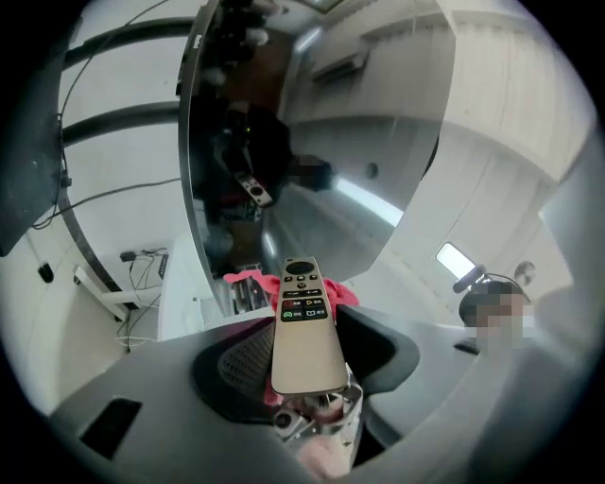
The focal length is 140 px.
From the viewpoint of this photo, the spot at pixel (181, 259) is 745 millimeters away.
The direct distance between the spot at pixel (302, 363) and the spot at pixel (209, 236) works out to 243 millimeters.
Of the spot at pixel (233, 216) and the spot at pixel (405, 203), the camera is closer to the spot at pixel (233, 216).
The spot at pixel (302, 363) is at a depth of 65 millimeters.
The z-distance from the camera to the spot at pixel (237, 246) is 269 millimeters.
